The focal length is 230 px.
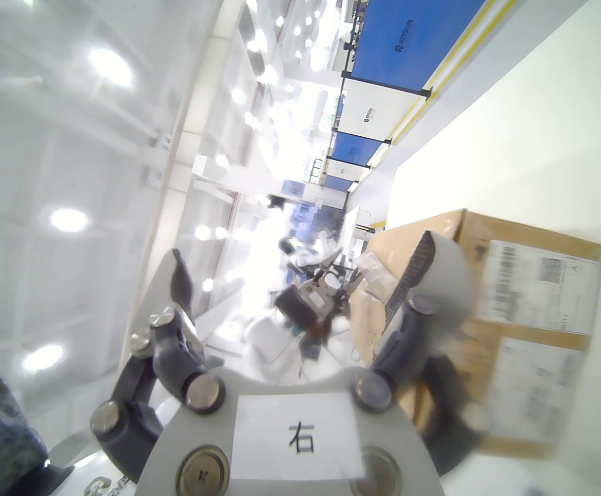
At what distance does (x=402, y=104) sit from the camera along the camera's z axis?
10.392 feet

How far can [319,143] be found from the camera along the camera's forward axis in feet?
21.408

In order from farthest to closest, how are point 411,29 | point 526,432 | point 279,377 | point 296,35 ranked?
1. point 296,35
2. point 411,29
3. point 279,377
4. point 526,432

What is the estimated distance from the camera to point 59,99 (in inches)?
100.99

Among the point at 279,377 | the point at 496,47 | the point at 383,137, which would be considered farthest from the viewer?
the point at 383,137

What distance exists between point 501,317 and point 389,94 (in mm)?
3715

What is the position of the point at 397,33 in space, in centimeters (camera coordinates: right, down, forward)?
(105.5, -211.4, 214.6)

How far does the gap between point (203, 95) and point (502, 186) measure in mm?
6106

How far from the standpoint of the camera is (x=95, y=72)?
9.575 feet

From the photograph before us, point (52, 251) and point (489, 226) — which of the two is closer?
point (489, 226)

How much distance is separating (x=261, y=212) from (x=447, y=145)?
22.642ft

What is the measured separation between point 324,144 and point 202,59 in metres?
3.606

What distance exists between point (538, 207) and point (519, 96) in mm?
211

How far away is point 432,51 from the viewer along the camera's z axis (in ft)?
7.363

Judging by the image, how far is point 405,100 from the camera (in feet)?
10.078

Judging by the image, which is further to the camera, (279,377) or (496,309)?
(279,377)

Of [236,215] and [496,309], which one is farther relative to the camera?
[236,215]

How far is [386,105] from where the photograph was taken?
3282 mm

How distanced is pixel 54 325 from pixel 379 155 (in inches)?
256.44

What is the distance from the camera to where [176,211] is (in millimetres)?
5015

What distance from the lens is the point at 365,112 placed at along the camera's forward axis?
3.544 m

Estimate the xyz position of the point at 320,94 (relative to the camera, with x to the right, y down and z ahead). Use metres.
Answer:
(0.736, -4.184, 6.328)

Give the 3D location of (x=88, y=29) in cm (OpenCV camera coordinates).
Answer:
(-269.5, -277.9, 260.1)
